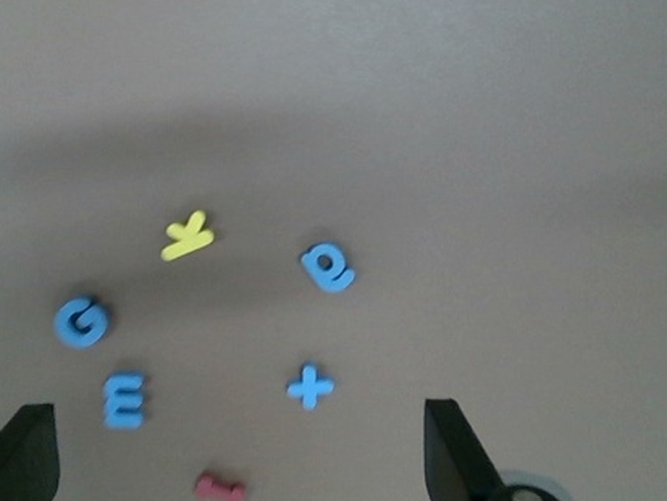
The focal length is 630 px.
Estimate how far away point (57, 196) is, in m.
0.390
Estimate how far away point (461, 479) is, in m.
0.115
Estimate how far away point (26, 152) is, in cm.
38.5
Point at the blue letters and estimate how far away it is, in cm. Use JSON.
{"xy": [128, 401], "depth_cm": 41.0}
